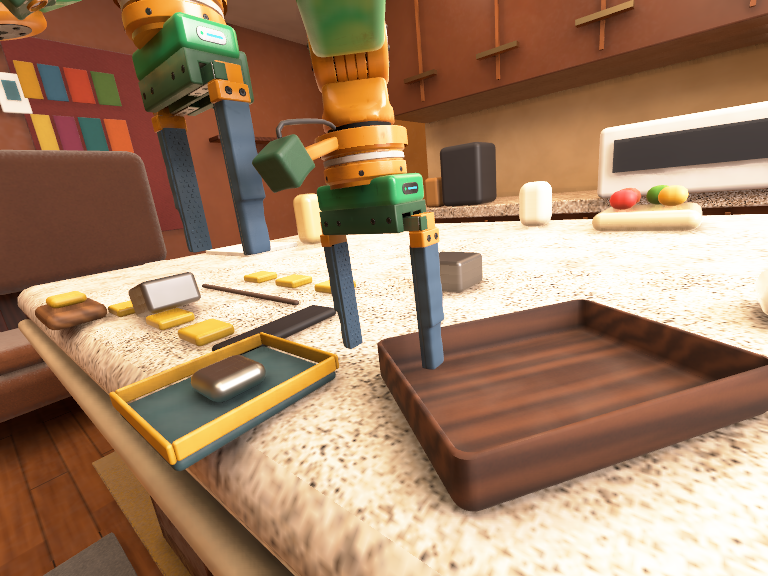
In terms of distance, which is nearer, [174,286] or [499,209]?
[174,286]

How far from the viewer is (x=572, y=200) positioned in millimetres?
2129

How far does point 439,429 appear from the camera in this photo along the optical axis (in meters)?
0.193

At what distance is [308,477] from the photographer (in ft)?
0.735

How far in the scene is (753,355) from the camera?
0.233m

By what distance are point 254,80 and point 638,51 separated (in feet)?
10.985

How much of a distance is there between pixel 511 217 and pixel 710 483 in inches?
96.00

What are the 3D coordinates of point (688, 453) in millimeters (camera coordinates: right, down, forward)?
(172, 93, 205)

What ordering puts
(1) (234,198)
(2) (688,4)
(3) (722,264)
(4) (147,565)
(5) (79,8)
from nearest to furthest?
(1) (234,198)
(3) (722,264)
(4) (147,565)
(2) (688,4)
(5) (79,8)

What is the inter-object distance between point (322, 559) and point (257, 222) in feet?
0.680

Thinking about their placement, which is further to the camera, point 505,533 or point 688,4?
point 688,4

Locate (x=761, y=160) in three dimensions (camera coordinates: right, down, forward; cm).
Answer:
(162.6, -54.9, 156.4)

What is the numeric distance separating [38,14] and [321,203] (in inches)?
11.95

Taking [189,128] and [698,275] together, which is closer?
[698,275]

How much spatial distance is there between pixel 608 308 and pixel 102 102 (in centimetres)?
369.3

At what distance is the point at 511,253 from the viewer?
0.798 meters

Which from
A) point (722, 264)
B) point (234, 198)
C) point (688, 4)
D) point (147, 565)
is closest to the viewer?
point (234, 198)

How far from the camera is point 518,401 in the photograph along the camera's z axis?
262 mm

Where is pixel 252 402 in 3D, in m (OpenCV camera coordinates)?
(-0.095, 0.083, 0.263)

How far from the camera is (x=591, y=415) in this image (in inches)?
9.41

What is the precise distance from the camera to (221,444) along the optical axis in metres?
0.249

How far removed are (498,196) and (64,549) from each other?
11.449 ft

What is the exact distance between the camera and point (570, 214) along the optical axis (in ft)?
7.274
